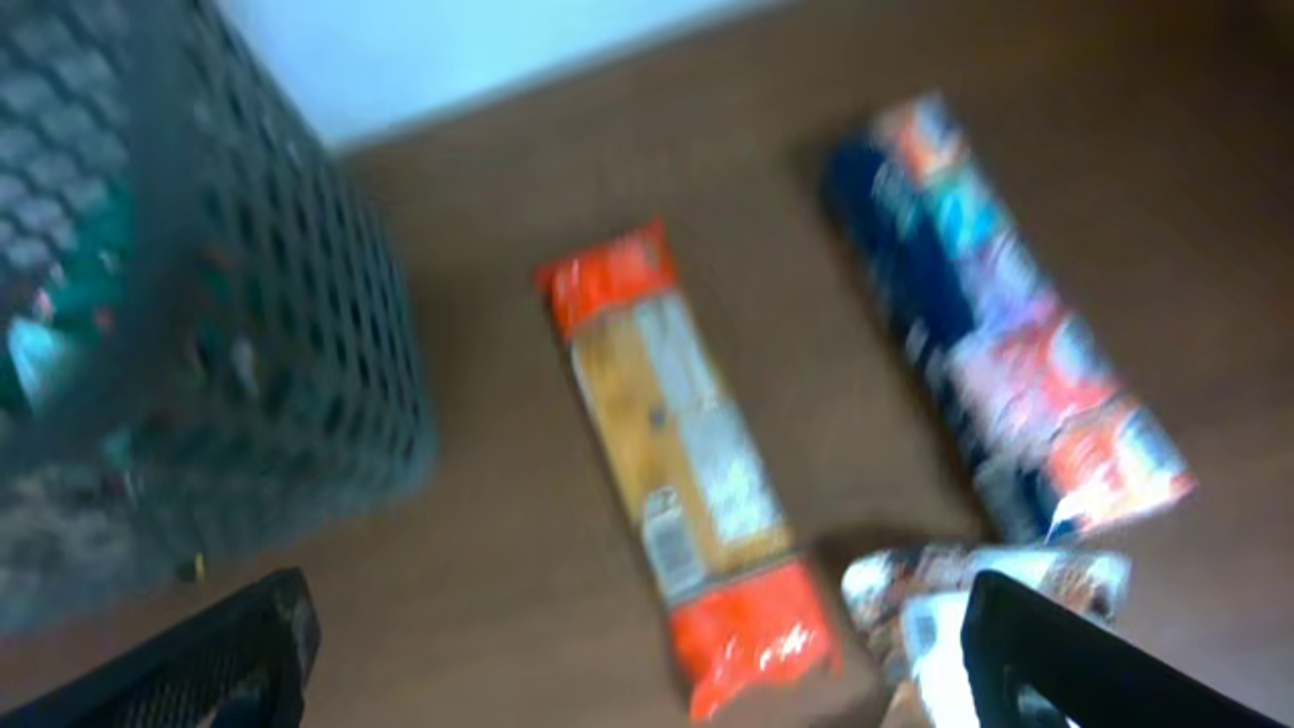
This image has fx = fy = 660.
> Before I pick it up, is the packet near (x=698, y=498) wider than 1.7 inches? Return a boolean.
True
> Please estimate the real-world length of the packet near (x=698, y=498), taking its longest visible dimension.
My estimate is 11.2 inches.
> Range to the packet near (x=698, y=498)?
Maybe 15.0 inches.
